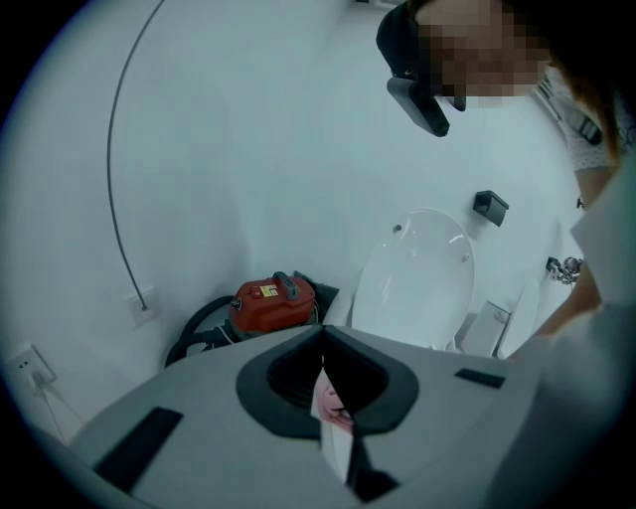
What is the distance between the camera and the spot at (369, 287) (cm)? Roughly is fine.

About 37cm

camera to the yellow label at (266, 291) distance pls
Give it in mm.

About 486mm

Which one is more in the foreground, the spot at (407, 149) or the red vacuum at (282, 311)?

The red vacuum at (282, 311)

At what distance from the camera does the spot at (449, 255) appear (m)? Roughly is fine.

About 0.36m

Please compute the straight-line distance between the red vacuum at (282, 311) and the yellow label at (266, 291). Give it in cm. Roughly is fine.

About 9cm

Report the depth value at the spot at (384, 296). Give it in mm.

About 375mm

